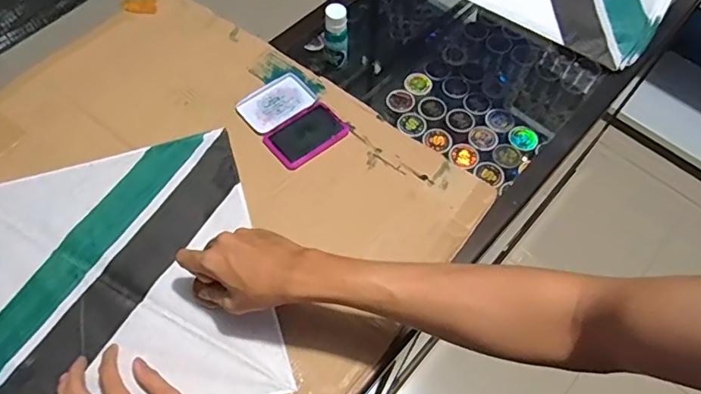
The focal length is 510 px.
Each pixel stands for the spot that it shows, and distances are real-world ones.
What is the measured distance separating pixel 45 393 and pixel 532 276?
1.627ft

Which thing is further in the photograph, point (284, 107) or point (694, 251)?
point (694, 251)

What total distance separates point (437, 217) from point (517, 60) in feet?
1.98

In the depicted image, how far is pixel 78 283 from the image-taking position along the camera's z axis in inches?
23.09

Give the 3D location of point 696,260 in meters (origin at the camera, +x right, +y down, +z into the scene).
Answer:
(1.398, 0.256, 2.048)

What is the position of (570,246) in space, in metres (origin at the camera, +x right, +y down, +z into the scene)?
(1.117, 0.253, 2.592)

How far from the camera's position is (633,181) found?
1917 mm

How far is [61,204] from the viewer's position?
63.4 cm

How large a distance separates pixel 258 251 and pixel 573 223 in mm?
2241

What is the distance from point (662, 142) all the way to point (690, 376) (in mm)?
1792

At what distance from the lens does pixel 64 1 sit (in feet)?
6.61

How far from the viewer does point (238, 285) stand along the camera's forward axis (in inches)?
19.02

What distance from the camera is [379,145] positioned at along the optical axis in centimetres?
69.1

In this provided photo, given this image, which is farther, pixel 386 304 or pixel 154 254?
pixel 154 254

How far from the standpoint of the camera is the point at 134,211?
622mm

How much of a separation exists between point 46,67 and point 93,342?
416mm

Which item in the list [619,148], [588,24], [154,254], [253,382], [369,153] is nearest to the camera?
[253,382]

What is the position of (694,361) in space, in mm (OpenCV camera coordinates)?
(203, 97, 300)

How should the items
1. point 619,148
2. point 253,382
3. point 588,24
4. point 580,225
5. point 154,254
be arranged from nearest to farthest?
1. point 253,382
2. point 154,254
3. point 588,24
4. point 619,148
5. point 580,225

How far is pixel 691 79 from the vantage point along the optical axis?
1.90 meters

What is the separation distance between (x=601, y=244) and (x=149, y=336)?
2.34 meters

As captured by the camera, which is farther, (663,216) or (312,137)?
(663,216)

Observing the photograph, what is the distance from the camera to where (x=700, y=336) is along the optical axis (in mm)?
289
